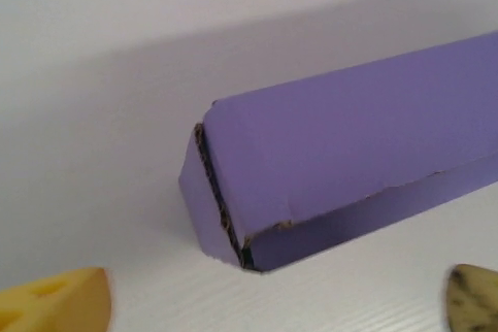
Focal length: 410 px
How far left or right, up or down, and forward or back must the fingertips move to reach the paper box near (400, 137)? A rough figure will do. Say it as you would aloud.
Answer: right by four centimetres / up by two centimetres / forward by four centimetres
